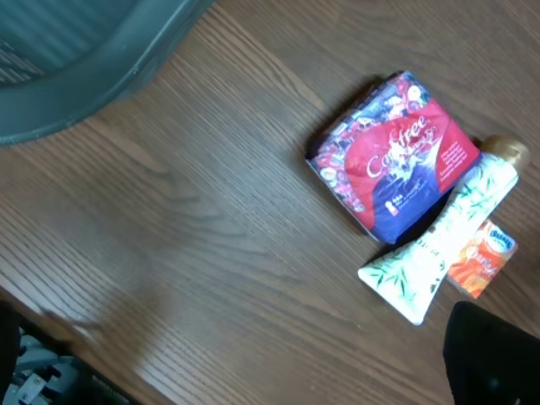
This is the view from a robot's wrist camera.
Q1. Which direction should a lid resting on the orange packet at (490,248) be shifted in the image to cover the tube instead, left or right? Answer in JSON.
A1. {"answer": "left"}

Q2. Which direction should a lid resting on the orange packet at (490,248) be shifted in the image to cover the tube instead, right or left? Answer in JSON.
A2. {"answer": "left"}

